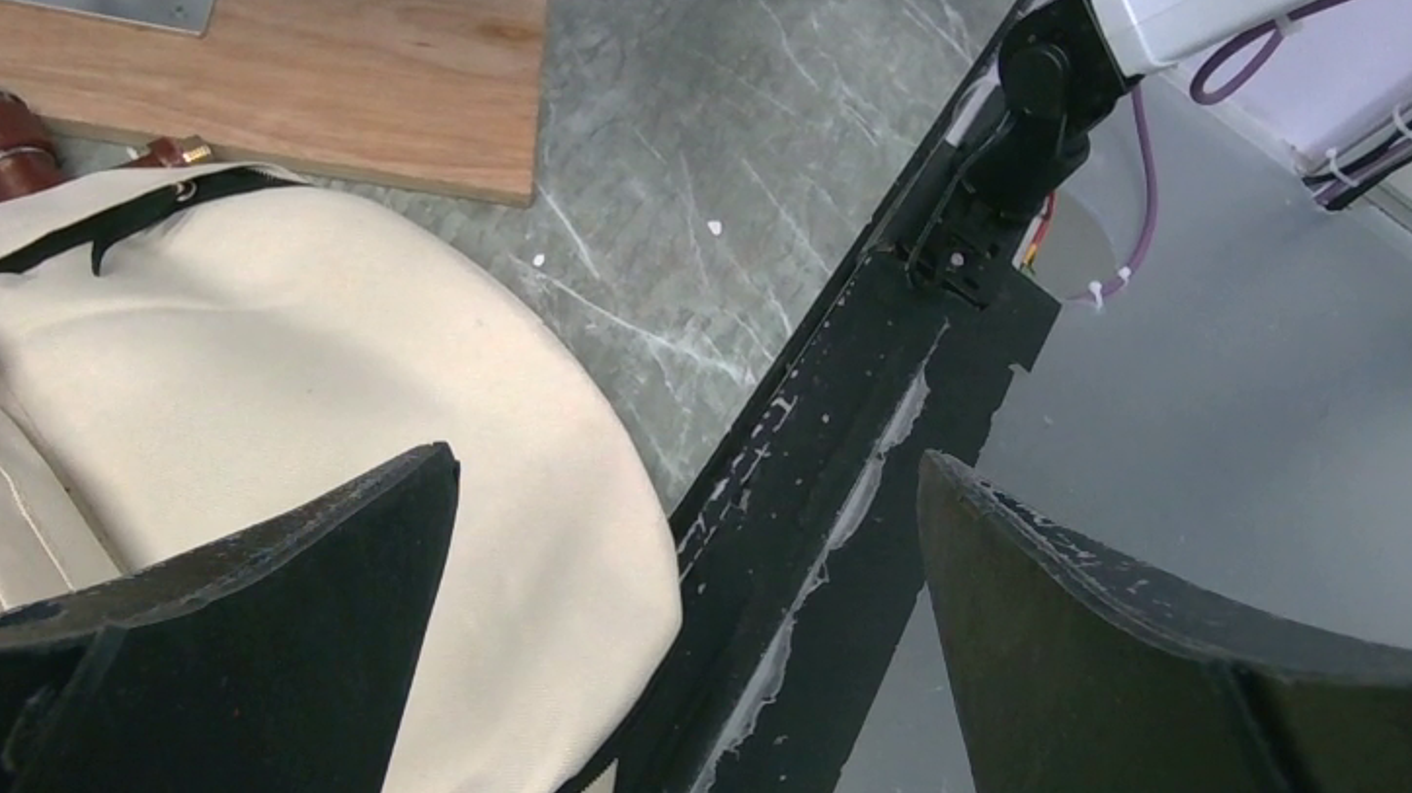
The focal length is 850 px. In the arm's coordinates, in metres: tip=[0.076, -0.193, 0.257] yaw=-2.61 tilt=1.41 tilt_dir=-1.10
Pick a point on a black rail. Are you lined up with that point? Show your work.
Black rail: pixel (831, 482)
Where the gripper would land, going straight down: (539, 649)
Gap right in the picture ~ 0.150 m
Gap up in the picture ~ 0.107 m
Picture right, in the arm's axes = (cos(yaw), sin(yaw)) = (cos(-2.61), sin(-2.61)) = (-0.862, -0.507)
Picture up, in the arm's axes = (-sin(yaw), cos(yaw)) = (0.507, -0.862)
Move = gap right * picture right + gap up * picture up = 0.150 * (-0.862, -0.507) + 0.107 * (0.507, -0.862) = (-0.075, -0.168) m
Target = tip + move = (0.076, -0.193) + (-0.075, -0.168) = (0.001, -0.361) m
Distance to move = sqrt((-0.075)**2 + (-0.168)**2) = 0.184 m
Lined up (within 0.02 m)? 0.184 >= 0.02, so no
